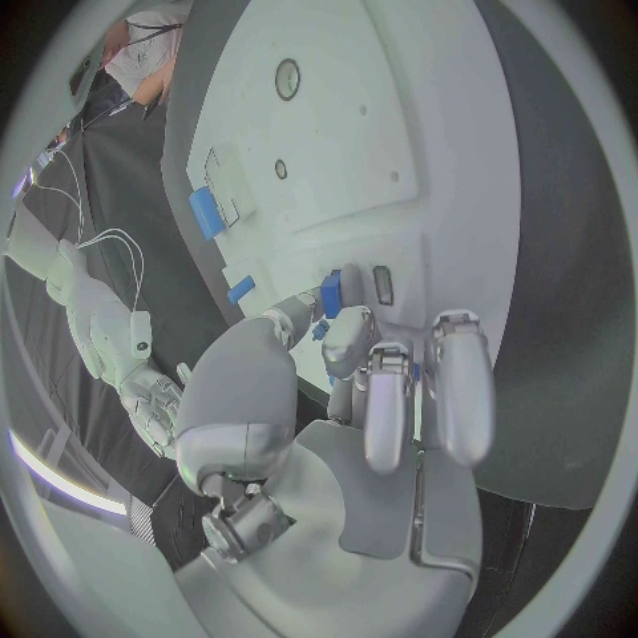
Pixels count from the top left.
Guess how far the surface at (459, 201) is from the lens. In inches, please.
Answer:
2.5 in
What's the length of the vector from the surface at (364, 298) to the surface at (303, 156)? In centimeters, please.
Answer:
8.9 cm
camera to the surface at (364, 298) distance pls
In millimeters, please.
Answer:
129 mm
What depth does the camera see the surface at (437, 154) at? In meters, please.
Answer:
0.059 m
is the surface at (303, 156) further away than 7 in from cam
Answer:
no
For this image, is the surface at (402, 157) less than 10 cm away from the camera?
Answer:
yes
